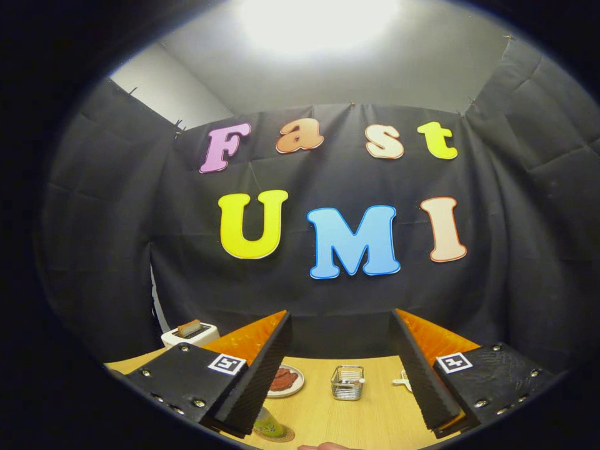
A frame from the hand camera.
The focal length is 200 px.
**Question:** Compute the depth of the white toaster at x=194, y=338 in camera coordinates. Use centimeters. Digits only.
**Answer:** 47.8

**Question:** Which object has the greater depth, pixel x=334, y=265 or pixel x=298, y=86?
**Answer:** pixel x=298, y=86

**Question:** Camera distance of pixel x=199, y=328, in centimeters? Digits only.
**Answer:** 56.4

